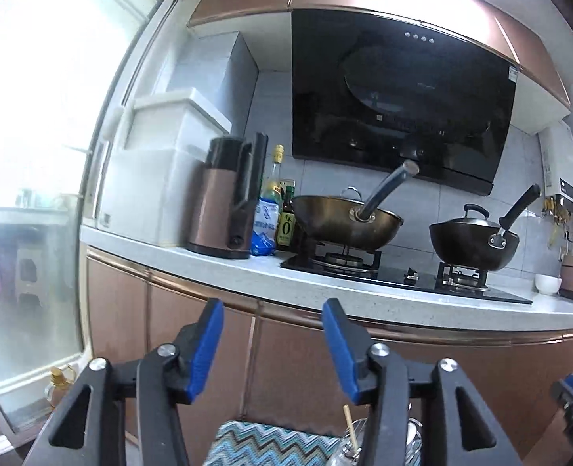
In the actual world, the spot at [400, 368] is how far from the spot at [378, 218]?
About 514 millimetres.
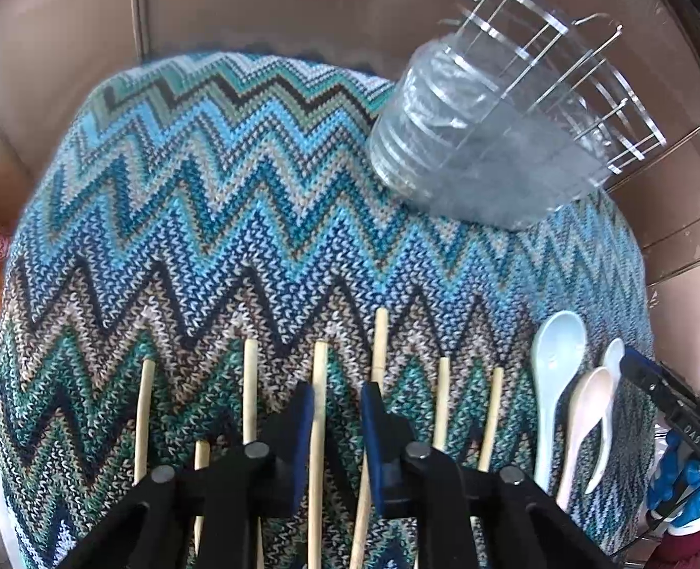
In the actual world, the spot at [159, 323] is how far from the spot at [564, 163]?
About 207 millimetres.
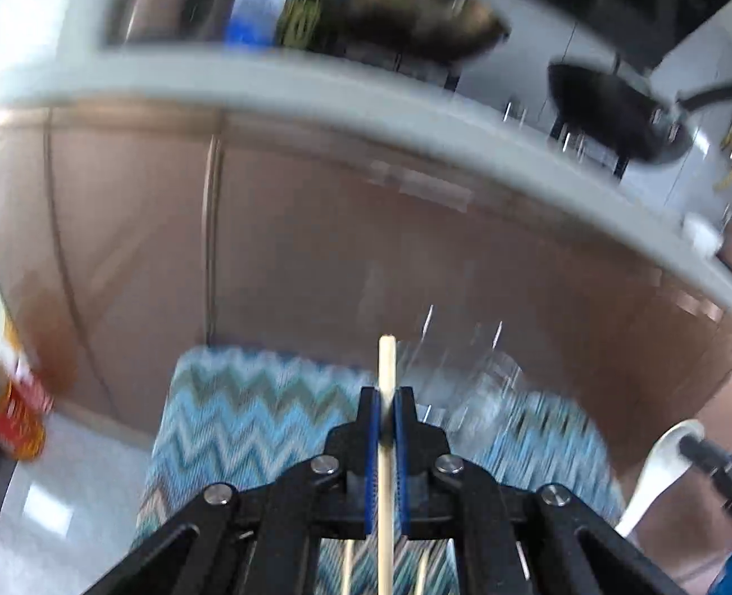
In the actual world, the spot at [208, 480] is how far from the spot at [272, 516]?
About 285 millimetres.
